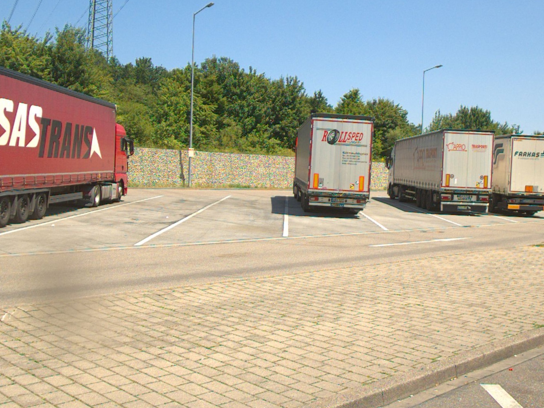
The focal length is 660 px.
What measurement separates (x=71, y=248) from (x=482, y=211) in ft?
84.2

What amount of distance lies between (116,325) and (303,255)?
25.2ft

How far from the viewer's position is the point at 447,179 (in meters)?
31.7

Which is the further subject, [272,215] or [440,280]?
[272,215]

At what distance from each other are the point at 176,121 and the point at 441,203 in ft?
84.3

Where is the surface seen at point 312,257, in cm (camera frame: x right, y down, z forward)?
(80, 103, 1316)

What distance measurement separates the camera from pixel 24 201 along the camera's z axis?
19409mm

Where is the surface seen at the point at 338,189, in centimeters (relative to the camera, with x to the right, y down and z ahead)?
(272, -57, 2660)

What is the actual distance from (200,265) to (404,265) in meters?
3.60

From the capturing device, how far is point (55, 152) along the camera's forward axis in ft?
70.0

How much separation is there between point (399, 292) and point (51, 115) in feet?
50.4

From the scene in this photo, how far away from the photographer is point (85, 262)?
12.3m

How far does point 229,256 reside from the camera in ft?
43.9

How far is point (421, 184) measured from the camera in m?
36.2

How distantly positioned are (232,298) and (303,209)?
23.0 metres

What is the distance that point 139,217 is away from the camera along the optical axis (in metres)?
22.8

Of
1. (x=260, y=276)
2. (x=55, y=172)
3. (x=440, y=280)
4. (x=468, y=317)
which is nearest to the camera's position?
(x=468, y=317)

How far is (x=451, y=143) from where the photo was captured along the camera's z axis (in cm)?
3166

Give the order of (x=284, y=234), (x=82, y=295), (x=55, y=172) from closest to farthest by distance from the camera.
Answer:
1. (x=82, y=295)
2. (x=284, y=234)
3. (x=55, y=172)

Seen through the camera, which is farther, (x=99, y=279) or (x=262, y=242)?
(x=262, y=242)

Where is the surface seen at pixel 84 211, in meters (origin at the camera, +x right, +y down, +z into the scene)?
(-6.79, 0.27, 24.11)

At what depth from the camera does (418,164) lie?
37409mm

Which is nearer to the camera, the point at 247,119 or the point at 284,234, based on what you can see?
the point at 284,234
